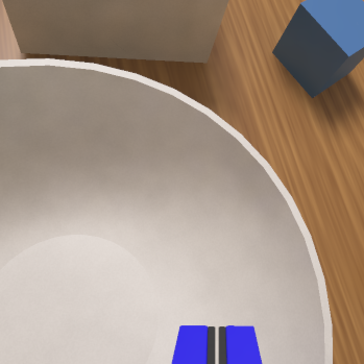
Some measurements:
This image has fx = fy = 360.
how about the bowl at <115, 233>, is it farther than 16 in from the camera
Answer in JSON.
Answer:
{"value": false}
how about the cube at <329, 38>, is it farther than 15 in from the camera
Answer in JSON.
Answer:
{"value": false}
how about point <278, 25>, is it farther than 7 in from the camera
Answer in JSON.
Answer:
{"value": true}
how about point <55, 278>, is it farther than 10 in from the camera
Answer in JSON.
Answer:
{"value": false}
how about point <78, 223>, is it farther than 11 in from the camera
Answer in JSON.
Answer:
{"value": false}
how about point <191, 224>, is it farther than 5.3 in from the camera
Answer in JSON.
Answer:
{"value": true}
